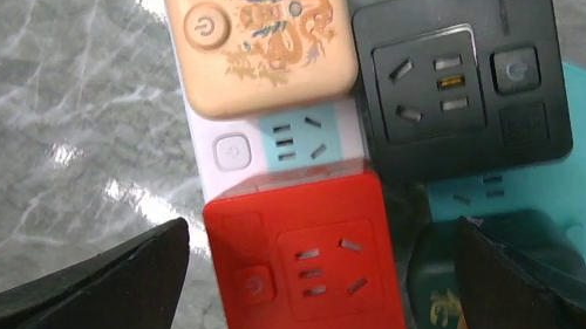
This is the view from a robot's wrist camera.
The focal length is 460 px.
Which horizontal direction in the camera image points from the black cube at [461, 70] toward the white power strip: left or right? Left.
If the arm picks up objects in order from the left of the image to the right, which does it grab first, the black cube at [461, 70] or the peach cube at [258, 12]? The peach cube.
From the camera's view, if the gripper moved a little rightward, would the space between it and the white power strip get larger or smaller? Larger.
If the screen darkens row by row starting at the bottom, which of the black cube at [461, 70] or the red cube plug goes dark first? The red cube plug.
